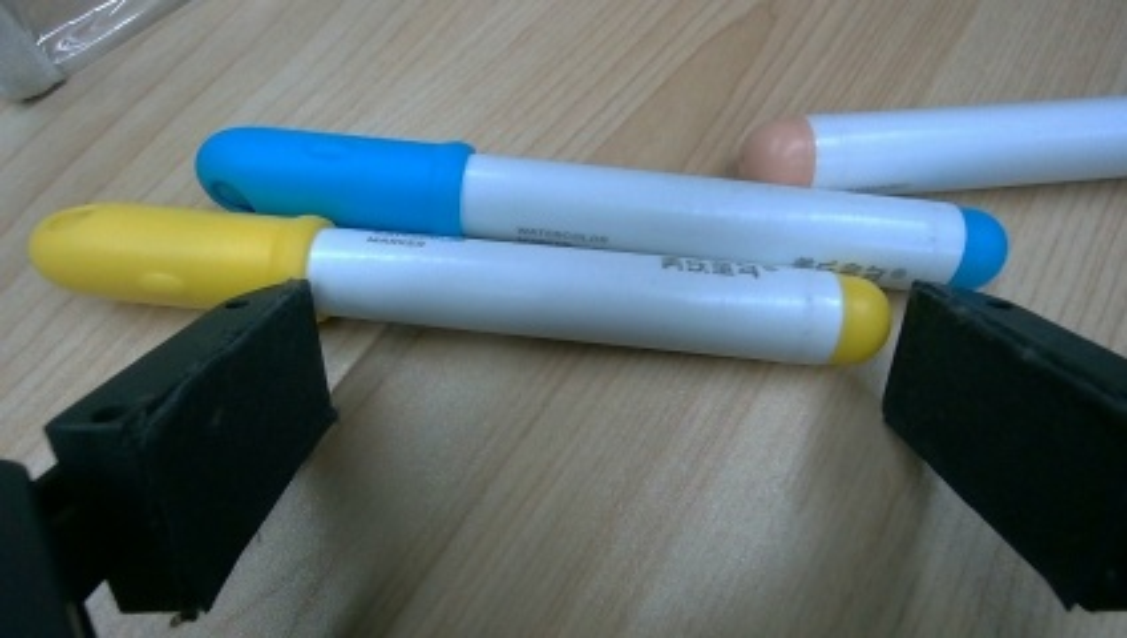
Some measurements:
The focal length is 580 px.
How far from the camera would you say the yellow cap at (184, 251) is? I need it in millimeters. I'd say 88 mm.
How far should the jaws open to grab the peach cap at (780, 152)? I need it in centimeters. Just about 1.2 cm.
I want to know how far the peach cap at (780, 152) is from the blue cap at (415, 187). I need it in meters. Roughly 0.062 m.
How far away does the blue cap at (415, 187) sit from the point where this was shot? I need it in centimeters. Looks like 9.3 cm.
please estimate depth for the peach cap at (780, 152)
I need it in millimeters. 99 mm or so.
